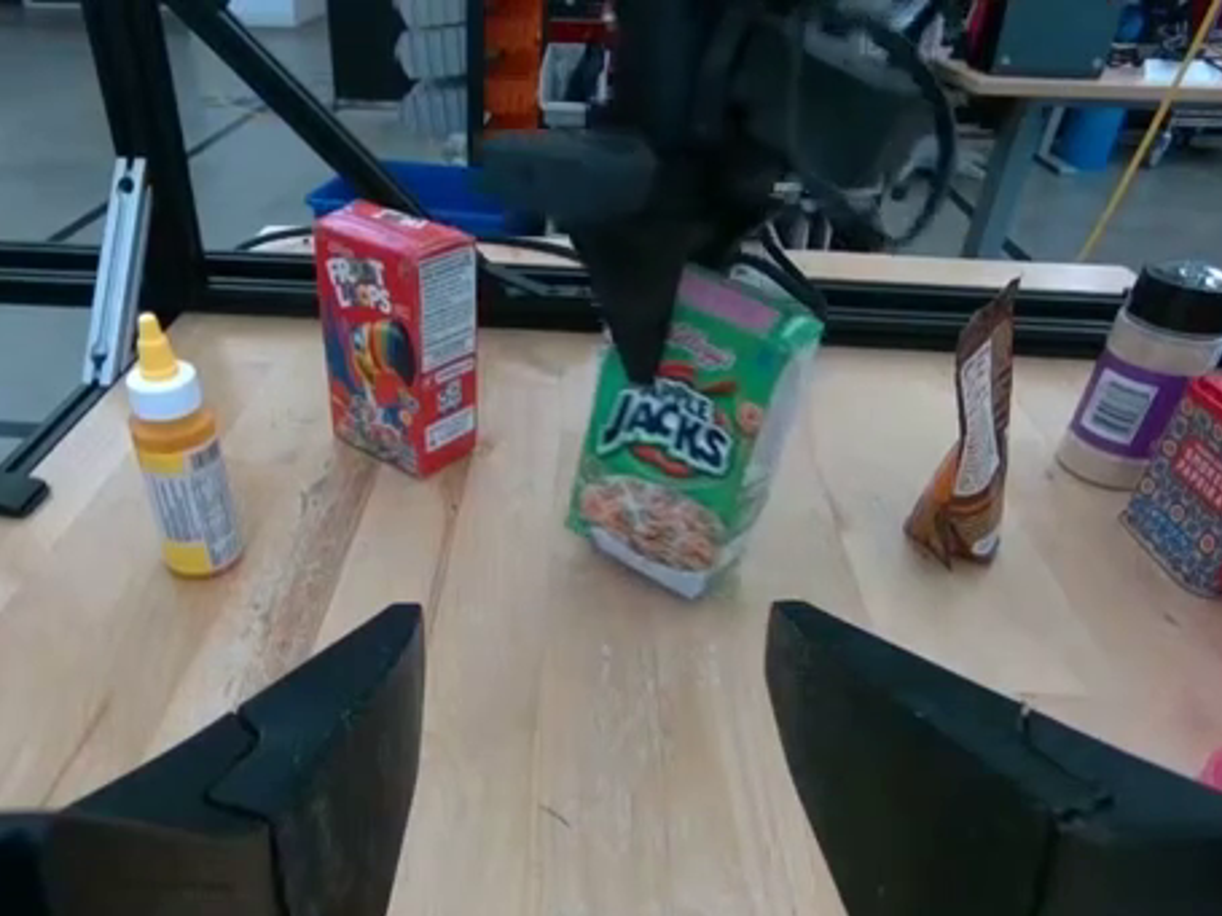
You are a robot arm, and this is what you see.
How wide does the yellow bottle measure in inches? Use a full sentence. The width of the yellow bottle is 1.2 inches.
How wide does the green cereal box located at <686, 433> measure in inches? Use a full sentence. The width of the green cereal box located at <686, 433> is 3.1 inches.
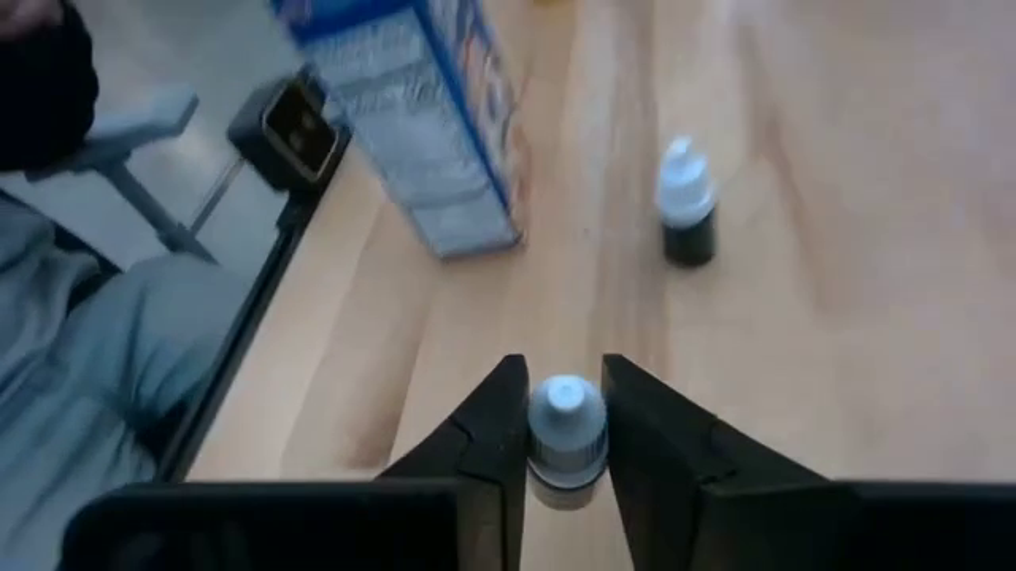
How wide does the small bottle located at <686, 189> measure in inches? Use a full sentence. The width of the small bottle located at <686, 189> is 0.7 inches.
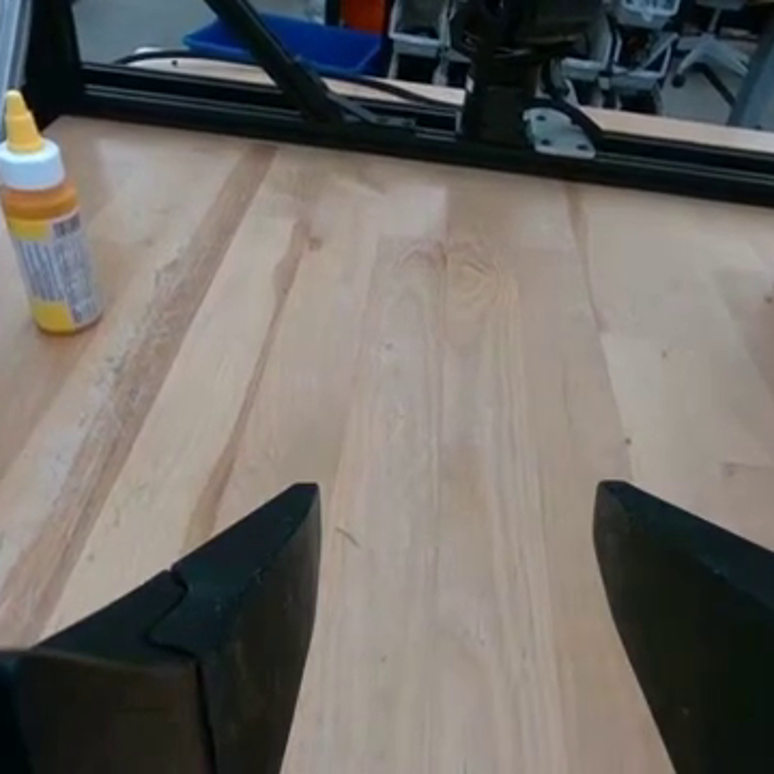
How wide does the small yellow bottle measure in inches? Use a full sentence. The width of the small yellow bottle is 1.3 inches.
